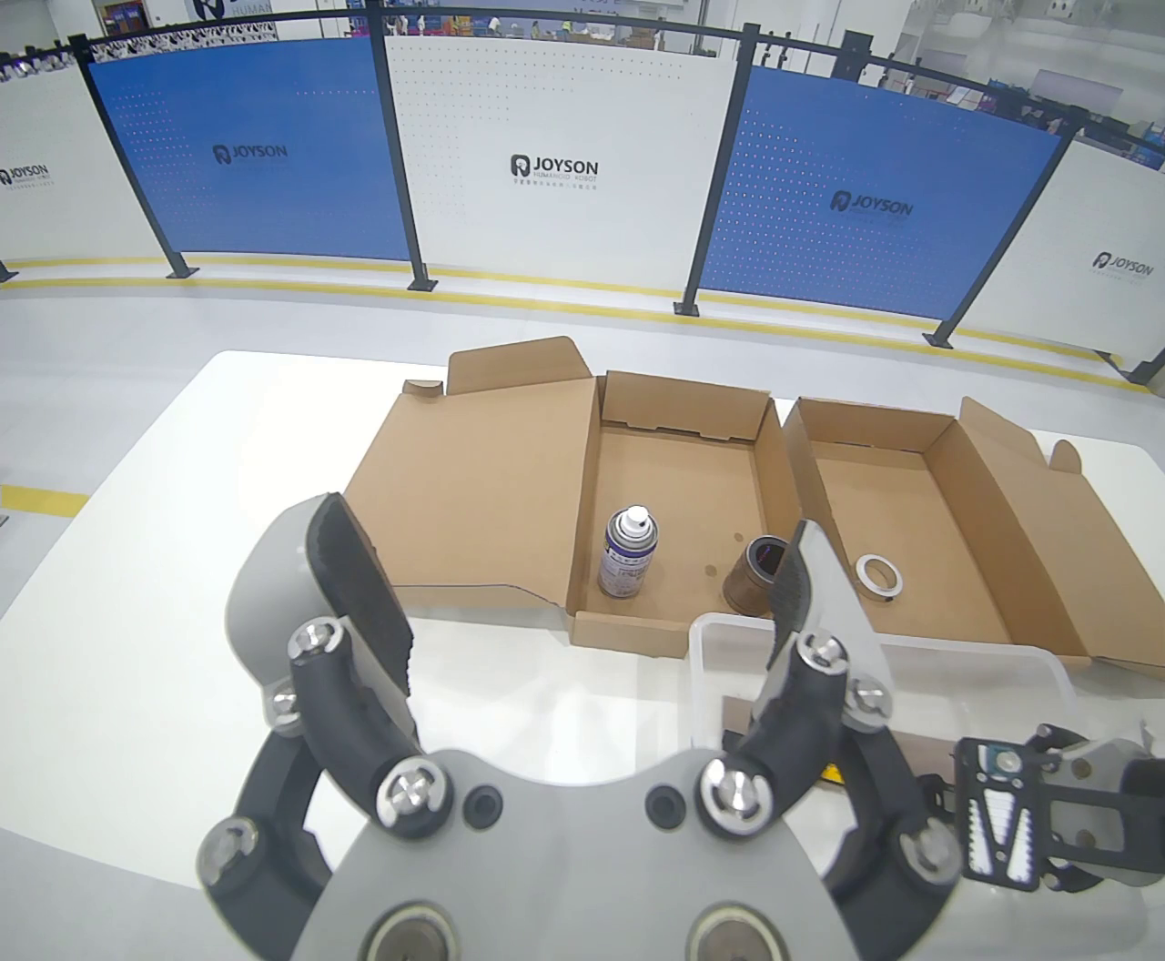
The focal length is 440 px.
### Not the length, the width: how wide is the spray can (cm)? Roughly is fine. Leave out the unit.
4

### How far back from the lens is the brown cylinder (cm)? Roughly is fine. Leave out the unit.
37

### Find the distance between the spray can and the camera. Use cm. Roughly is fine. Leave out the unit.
36

